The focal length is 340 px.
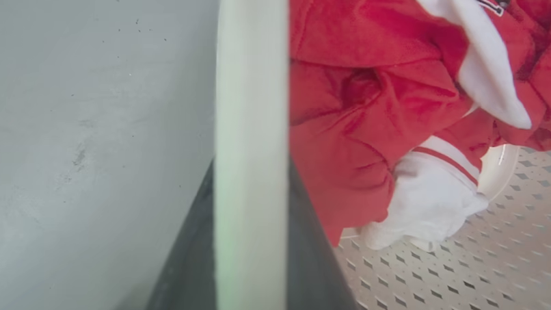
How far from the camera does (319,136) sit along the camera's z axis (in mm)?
170

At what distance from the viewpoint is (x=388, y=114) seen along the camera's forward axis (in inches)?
6.82

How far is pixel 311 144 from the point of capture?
0.561 ft

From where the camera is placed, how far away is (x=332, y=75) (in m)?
0.178

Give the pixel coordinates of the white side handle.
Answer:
(250, 61)

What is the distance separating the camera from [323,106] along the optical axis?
0.572ft

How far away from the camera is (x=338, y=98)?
17.6 centimetres
